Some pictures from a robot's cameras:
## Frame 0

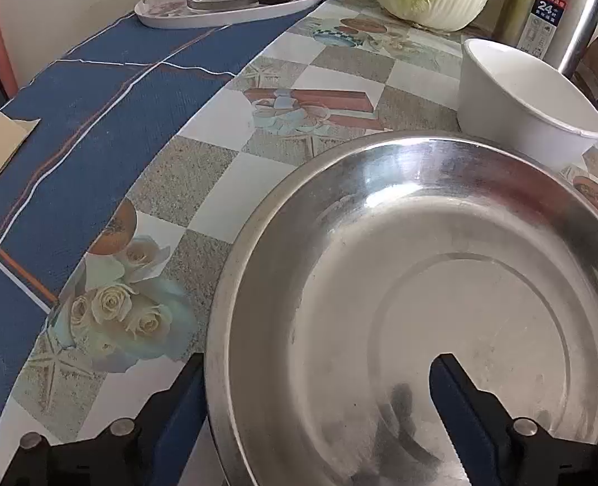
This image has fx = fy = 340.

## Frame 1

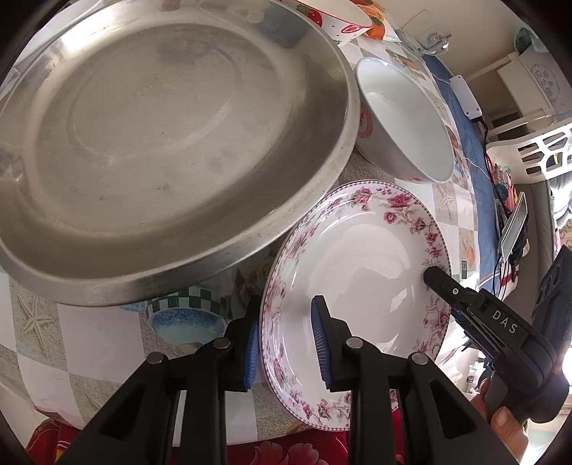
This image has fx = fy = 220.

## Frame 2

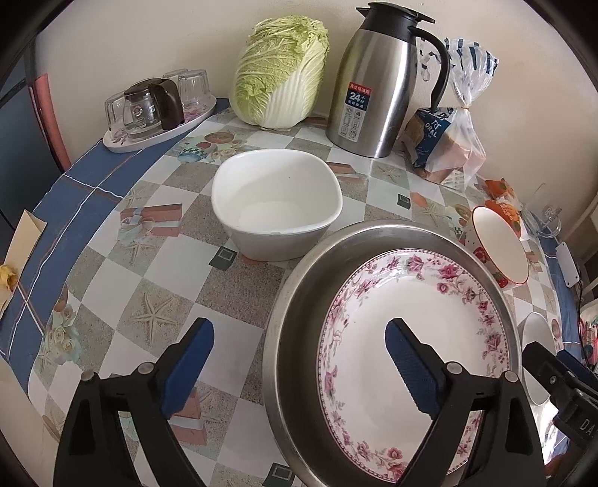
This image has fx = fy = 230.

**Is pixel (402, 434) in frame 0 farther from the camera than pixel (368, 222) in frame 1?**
no

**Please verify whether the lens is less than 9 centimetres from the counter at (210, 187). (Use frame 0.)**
no

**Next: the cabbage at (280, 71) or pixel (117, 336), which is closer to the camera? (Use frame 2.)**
pixel (117, 336)

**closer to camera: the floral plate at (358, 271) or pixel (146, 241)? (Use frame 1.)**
pixel (146, 241)

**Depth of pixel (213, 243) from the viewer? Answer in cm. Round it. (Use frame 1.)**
6

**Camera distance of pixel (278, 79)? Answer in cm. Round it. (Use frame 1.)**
11

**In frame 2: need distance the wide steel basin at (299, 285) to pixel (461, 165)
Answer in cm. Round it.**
33

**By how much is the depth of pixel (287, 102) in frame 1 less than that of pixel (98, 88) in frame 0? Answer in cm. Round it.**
14

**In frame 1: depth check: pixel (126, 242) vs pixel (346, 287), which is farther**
pixel (346, 287)

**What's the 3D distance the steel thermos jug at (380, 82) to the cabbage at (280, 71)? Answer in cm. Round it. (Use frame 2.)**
14

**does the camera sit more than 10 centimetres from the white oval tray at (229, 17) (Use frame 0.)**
yes

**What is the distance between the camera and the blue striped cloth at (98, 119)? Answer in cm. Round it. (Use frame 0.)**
22

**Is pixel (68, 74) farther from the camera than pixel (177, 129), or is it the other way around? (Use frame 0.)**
pixel (68, 74)

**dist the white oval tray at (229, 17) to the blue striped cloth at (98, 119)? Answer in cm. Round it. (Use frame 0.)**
20

